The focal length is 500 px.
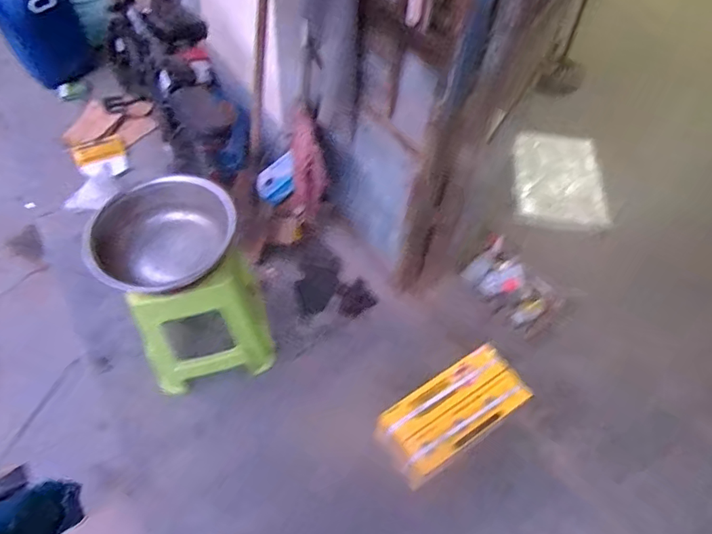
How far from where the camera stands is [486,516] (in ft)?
4.258

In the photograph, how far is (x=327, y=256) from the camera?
1779 millimetres

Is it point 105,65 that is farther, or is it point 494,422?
point 105,65

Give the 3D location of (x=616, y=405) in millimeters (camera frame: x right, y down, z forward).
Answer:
(849, 451, 1664)

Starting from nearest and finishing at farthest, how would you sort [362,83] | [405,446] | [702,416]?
[405,446] → [362,83] → [702,416]

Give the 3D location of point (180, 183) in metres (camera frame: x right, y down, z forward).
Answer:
(-0.459, -0.219, 1.278)

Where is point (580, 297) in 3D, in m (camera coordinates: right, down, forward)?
(0.864, 0.118, 1.954)

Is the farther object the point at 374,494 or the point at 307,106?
the point at 307,106

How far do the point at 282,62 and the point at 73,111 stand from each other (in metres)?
1.246

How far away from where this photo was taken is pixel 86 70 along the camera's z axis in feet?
7.279

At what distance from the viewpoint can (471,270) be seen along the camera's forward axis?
1.734m

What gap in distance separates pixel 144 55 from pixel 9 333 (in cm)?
109.5

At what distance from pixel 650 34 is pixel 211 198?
2.175 m

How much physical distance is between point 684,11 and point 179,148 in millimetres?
2226

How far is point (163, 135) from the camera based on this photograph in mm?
1850

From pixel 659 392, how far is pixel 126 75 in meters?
2.392

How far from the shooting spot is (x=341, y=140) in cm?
161.5

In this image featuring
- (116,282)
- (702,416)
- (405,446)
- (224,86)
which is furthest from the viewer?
(224,86)

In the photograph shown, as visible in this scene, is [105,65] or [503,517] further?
[105,65]

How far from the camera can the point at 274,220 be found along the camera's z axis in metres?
1.754

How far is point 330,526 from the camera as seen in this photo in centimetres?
130.5

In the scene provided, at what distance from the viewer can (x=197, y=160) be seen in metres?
1.735

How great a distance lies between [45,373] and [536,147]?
2120 mm
